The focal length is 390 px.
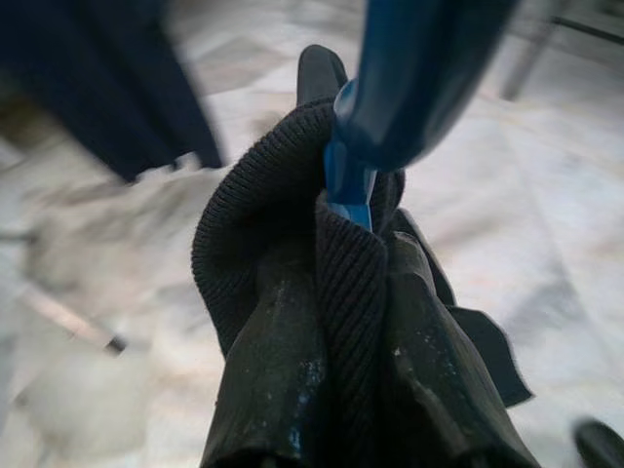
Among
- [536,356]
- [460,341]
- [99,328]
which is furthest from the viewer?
[99,328]

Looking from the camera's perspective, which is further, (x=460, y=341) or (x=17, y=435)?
(x=17, y=435)

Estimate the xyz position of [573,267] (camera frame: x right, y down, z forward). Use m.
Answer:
(0.506, 0.059, 0.749)

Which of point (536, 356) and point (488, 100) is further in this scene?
point (488, 100)

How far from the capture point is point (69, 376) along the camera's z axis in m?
0.813

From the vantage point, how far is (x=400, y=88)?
0.211 feet

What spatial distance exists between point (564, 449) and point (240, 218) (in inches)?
28.98

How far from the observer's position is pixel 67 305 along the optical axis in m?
0.882

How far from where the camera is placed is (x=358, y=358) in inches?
2.34

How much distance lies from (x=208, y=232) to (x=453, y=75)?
6.5 centimetres

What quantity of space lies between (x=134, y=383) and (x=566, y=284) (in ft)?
2.835

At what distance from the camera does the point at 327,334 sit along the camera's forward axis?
0.061 meters

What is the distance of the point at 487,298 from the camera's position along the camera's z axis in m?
0.747

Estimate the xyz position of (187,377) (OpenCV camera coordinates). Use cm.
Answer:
(-24.3, 27.6, 76.4)

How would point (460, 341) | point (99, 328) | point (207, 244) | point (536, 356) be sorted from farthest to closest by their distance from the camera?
point (99, 328) → point (536, 356) → point (207, 244) → point (460, 341)

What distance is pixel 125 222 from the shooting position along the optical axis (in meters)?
0.960

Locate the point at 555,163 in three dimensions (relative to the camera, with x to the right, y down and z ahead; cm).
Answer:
(53.3, -16.1, 84.8)

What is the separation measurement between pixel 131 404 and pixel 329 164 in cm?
85.6

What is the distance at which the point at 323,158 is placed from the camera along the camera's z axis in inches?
2.98

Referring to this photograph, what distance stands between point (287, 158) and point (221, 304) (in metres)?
0.047

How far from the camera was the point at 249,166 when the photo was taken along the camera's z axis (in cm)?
8.4

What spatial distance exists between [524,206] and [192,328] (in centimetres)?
73.9

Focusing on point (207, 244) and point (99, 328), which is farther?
point (99, 328)
